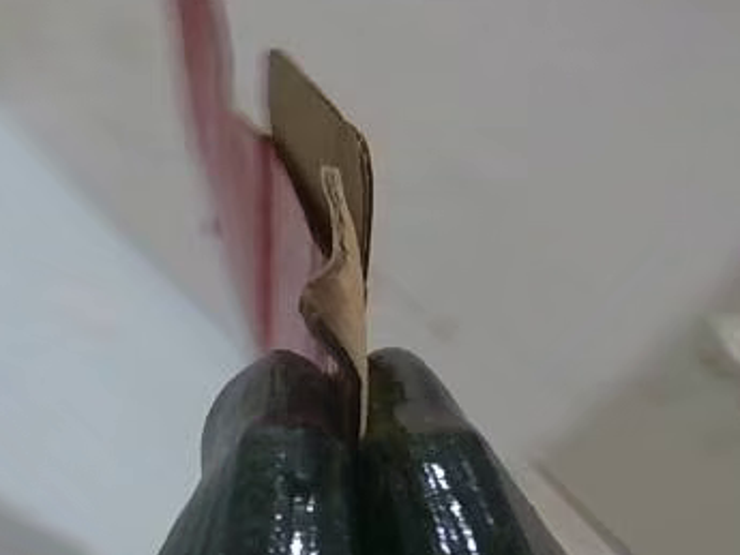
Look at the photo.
1. So how far away from us is the surface at (702, 5) in this picture? Reply in plain English.
From the lens, the surface at (702, 5) is about 91.1 cm away.
2. does the surface at (738, 446) exceed 200 cm in distance from the camera
no
3. The surface at (410, 440) closer than 5 cm to the lens?
no
4. What's the depth of the surface at (556, 3) in this frame? Reply in plain English.
Seen from the camera, the surface at (556, 3) lies at a depth of 91.5 cm.
5. dist the surface at (702, 5) to the surface at (535, 322)? Reply in plain English.
The distance separating the surface at (702, 5) and the surface at (535, 322) is roughly 34.6 cm.
